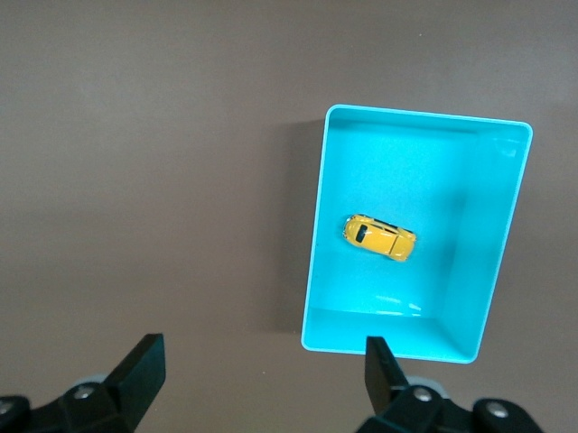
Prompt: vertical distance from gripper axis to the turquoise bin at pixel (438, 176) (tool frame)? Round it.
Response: up by 8 cm

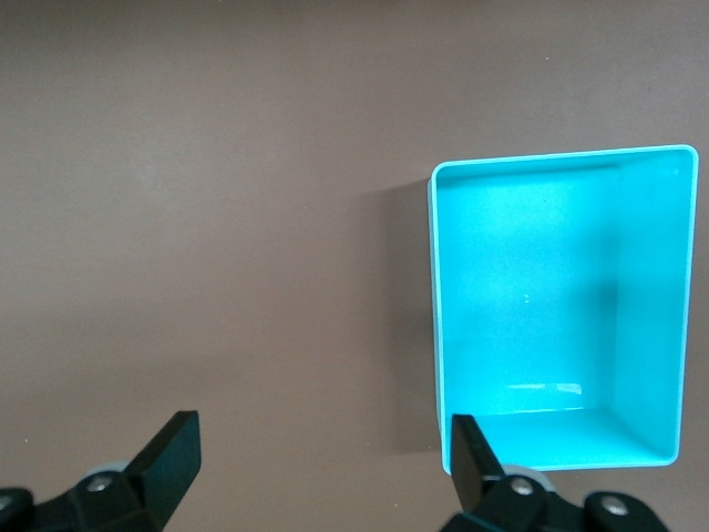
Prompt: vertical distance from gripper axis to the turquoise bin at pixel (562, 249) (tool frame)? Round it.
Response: up by 4 cm

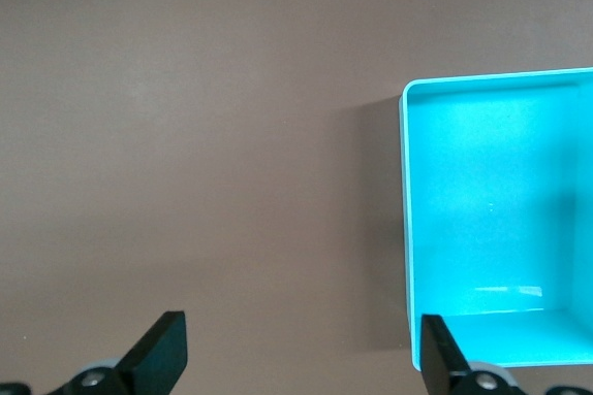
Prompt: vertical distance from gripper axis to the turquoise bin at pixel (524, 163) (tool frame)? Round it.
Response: up by 4 cm

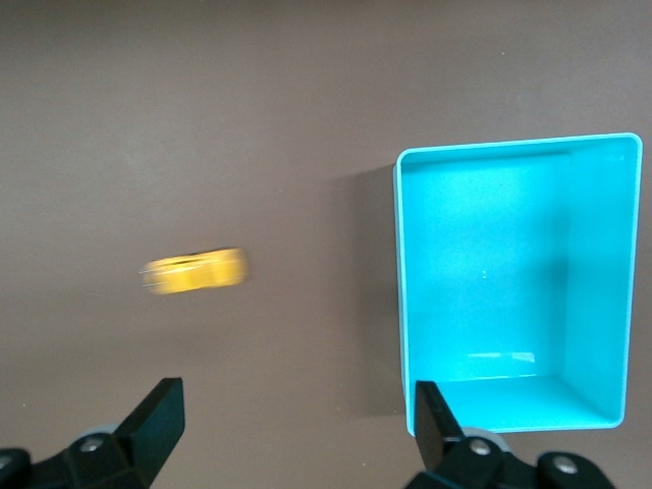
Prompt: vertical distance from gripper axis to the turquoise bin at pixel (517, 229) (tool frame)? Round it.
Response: up by 4 cm

